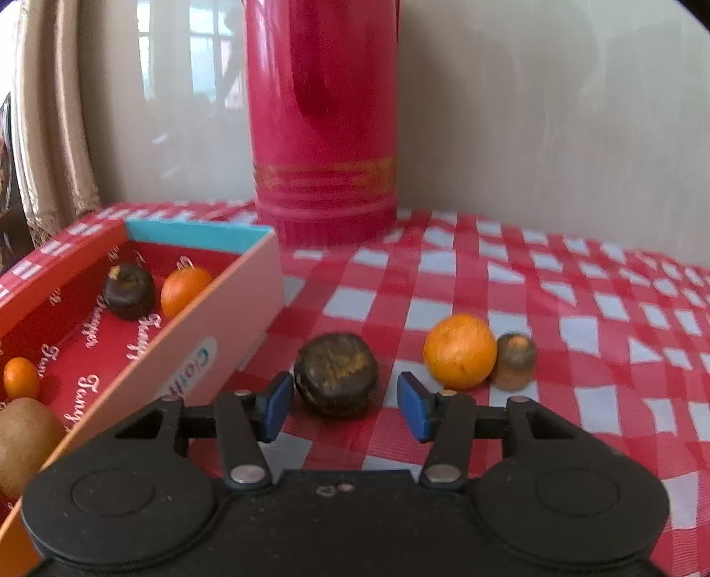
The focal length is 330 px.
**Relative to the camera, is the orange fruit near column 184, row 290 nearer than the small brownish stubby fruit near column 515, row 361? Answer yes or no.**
No

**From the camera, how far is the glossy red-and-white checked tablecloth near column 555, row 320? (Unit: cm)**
19.8

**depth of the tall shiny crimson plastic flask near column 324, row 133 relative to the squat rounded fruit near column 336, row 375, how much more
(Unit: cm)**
9.1

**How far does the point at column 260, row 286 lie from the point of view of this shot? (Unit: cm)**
18.6

